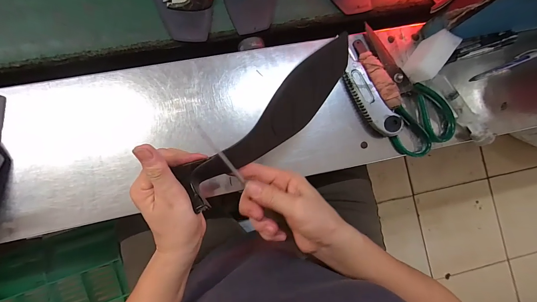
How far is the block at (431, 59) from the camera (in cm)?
37.7
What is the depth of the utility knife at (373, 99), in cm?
38.6
